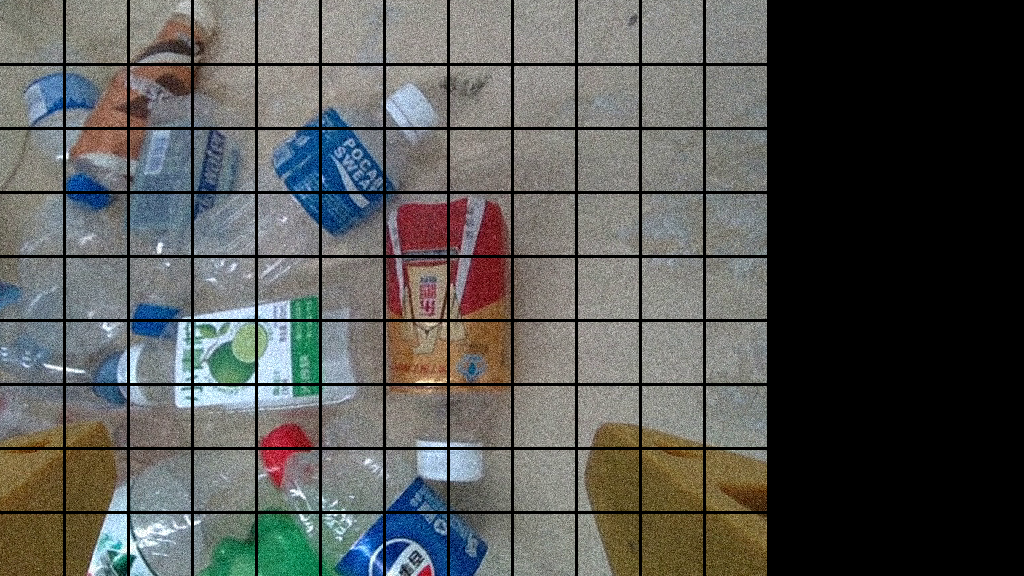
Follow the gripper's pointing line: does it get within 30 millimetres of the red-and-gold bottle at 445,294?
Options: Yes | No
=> No
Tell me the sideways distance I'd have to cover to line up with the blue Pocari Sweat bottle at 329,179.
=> left 12 millimetres
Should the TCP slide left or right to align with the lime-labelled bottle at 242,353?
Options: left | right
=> left
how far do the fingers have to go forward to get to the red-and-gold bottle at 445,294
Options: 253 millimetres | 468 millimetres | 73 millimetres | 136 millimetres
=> 136 millimetres
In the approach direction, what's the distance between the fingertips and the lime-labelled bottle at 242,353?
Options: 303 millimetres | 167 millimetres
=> 167 millimetres
